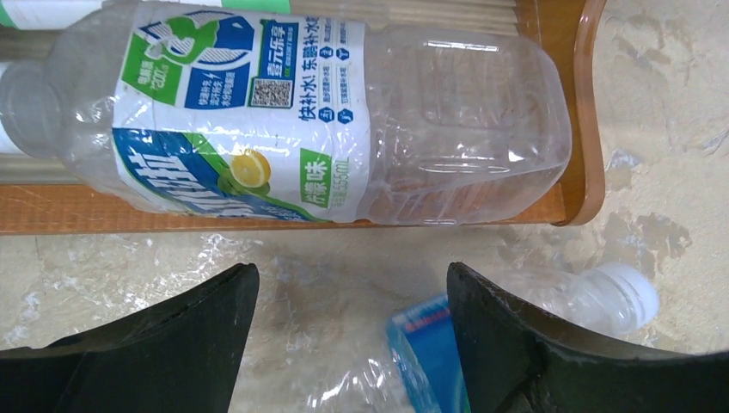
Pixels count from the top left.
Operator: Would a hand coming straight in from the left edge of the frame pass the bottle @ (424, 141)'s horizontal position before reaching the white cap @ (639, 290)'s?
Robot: yes
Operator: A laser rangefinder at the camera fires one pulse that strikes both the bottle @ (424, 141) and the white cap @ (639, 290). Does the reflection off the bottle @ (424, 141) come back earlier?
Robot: yes
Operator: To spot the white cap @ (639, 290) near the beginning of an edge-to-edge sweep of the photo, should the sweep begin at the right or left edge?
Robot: right
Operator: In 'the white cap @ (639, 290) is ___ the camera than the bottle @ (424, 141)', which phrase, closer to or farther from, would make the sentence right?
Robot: farther from
